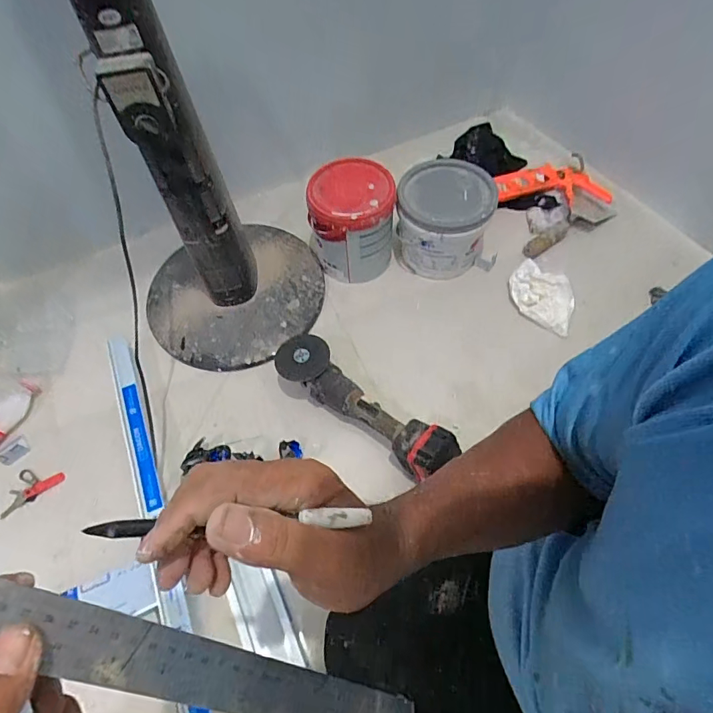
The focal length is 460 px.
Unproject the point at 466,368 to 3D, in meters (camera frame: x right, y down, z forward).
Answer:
(0.233, 0.026, 0.962)

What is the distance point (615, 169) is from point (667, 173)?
10.8 cm

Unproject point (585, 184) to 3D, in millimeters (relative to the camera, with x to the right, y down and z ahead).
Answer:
(540, -405, 1074)

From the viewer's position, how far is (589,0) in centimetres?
60.8

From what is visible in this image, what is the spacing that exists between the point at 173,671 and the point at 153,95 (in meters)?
0.612

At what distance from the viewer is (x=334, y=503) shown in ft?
0.819

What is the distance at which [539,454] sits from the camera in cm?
36.7

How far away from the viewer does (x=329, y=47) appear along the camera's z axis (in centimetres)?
67.6

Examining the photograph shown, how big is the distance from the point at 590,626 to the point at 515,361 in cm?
70.9

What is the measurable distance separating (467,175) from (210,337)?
0.614 m

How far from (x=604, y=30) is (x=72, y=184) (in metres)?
1.044

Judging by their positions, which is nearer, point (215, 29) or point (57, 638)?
point (57, 638)

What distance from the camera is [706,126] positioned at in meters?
0.918

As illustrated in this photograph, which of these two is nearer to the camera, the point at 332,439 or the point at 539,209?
the point at 332,439

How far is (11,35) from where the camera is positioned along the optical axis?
770mm

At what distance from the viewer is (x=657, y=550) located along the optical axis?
22.1cm

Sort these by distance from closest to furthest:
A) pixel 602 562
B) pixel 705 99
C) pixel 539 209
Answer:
1. pixel 602 562
2. pixel 705 99
3. pixel 539 209

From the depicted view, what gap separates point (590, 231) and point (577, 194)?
4.07 inches

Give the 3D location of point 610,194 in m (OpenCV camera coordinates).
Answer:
(0.590, -0.376, 1.059)

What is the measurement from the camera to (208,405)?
35.15 inches

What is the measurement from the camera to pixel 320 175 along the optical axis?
2.983ft

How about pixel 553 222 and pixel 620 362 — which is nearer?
pixel 620 362

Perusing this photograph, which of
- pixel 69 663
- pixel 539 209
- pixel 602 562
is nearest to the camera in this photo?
pixel 69 663
